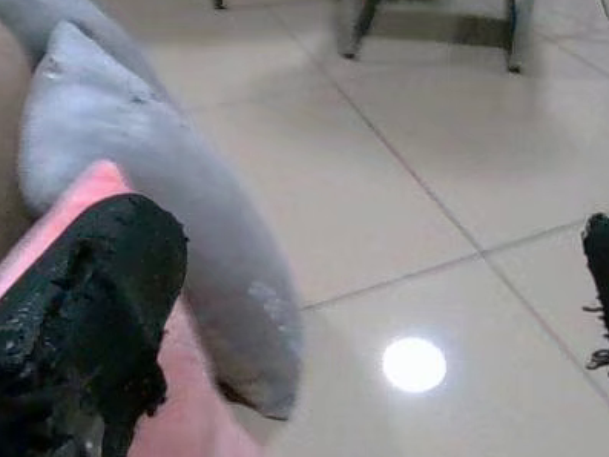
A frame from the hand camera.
Query: The spot at pixel (335, 261) is how far from the camera, in cm? Tell me briefly.
Result: Its depth is about 88.9 centimeters.
Query: What's the straight distance from the spot at pixel (85, 378) over to the spot at pixel (335, 261), in cm? Tell me briefly.
Result: Best guess: 82.2 centimeters.
Query: distance camera the spot at pixel (85, 378)
(in cm) Tell me briefly.
Result: I'd estimate 7.0 centimeters.
Query: Tell me how far into the scene the spot at pixel (456, 212) sits, measured from the camera. (in cm) Tell me briefly.
Result: About 95.2 centimeters.
Query: If you measured straight from the spot at pixel (74, 65) to the spot at pixel (456, 200) with a ruler, what would you get, in cm? Tell me briefly.
Result: I get 61.5 centimeters.
Query: What's the camera's distance to the spot at pixel (456, 200), in cm? Tell me briefly.
Result: Roughly 97.4 centimeters from the viewpoint.
Query: Give me the range from the camera to the spot at pixel (131, 169). (in cm) Tell me briefly.
Result: 49.8 centimeters or so.
